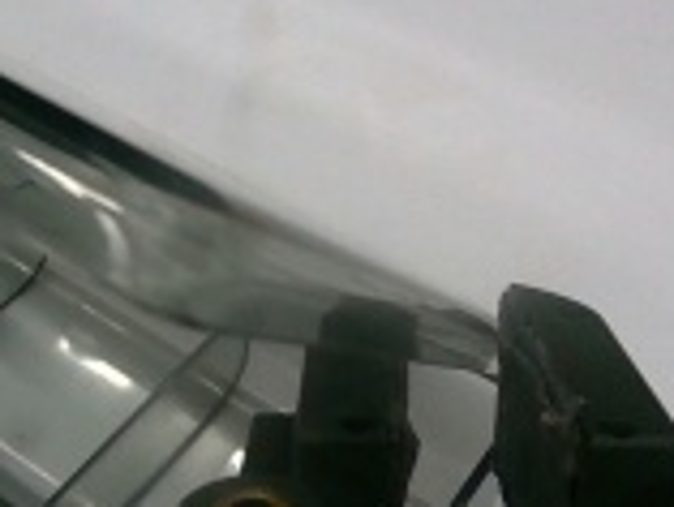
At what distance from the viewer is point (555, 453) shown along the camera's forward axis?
0.255 ft

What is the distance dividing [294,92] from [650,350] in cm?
12.5

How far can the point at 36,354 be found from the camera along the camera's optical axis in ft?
0.689

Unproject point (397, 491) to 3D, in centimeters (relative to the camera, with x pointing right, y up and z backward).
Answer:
(0.5, -2.0, -7.7)

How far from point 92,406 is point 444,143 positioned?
0.399 ft

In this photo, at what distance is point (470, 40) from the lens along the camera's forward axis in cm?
29.6

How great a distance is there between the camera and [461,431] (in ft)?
0.649

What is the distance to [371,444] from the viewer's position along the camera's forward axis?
0.250 feet

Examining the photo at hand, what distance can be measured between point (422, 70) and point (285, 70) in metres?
0.041

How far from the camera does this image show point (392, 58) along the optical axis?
0.288 metres

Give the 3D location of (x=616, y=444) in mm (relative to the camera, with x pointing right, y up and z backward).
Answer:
(22, -15, -73)

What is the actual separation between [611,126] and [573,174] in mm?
24

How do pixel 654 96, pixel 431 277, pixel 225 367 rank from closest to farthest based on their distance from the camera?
1. pixel 225 367
2. pixel 431 277
3. pixel 654 96

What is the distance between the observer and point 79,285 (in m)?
0.222

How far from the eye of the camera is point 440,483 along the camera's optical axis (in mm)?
189

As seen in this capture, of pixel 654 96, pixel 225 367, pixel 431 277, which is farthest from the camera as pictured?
pixel 654 96

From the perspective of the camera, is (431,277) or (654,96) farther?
(654,96)

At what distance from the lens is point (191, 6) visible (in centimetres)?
30.3

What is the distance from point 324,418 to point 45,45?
0.238 meters

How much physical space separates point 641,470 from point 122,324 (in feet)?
0.526

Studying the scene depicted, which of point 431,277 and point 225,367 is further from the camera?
point 431,277

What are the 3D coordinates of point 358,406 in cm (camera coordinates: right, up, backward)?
(0.2, -1.4, -8.2)
